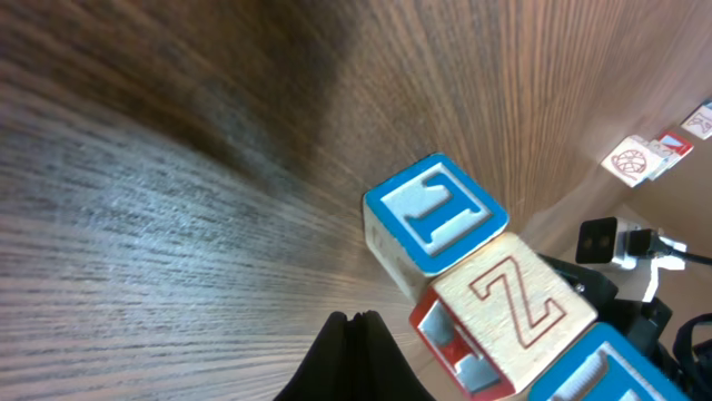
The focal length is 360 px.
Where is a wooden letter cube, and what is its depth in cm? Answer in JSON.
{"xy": [501, 315], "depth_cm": 8.4}
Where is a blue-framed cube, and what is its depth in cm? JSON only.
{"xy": [602, 371], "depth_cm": 7.7}
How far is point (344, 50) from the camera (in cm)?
6.4
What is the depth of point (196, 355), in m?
0.12
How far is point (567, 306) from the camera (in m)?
0.08
